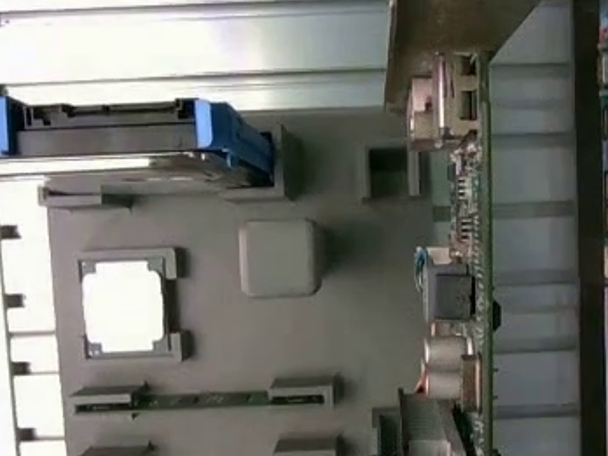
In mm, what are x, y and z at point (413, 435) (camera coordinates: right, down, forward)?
(21, 41, 131)

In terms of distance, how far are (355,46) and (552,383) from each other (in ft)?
0.74

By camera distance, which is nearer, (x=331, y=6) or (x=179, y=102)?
(x=179, y=102)

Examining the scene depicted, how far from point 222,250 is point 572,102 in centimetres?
21.4

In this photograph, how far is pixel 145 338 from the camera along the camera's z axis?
393 mm

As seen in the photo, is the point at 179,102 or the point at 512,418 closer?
the point at 179,102

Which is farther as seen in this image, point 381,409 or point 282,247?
point 381,409

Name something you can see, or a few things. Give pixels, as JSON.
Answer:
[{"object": "gpu", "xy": [458, 261]}]

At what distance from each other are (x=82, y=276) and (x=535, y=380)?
26.4 cm

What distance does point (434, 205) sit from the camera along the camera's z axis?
0.39m

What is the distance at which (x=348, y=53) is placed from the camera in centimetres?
40.0

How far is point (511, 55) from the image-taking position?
0.39 meters

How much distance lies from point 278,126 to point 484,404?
25.5 centimetres

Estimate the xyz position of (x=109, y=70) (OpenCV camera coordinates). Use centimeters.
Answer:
(-10.9, -8.9, 41.8)

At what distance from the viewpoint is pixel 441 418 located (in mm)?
134

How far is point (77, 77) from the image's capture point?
1.382 ft

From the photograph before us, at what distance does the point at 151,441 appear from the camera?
1.336 feet

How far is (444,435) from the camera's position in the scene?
128 millimetres
